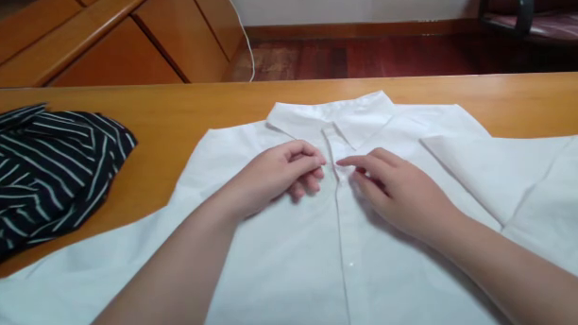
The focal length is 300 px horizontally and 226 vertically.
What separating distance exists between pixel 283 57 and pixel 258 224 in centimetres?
148.0

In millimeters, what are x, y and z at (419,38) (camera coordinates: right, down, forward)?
(739, -910, 1435)

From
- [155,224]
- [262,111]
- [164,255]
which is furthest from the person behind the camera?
[262,111]

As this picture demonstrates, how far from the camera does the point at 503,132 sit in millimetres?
388

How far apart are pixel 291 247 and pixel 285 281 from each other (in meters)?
0.04

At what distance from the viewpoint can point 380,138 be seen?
0.41 metres

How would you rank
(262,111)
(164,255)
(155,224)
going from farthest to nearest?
1. (262,111)
2. (155,224)
3. (164,255)

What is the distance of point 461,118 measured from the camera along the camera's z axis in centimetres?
40.4

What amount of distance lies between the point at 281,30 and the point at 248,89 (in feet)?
4.46

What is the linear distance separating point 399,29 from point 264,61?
0.83 meters

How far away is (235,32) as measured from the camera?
144.5 centimetres

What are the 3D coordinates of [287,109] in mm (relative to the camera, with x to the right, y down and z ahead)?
(-4, -104, 442)

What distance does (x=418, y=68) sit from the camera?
1486mm

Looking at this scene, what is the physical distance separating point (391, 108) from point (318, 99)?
140mm

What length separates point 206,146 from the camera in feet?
1.42

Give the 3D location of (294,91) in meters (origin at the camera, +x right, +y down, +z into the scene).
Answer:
(0.008, -0.172, 0.535)

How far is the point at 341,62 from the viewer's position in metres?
1.51

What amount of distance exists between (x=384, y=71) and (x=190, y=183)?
1389mm

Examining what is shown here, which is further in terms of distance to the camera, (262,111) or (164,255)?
(262,111)

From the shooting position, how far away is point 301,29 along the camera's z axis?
5.202 feet

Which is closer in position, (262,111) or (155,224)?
(155,224)

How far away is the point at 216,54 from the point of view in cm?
136.8
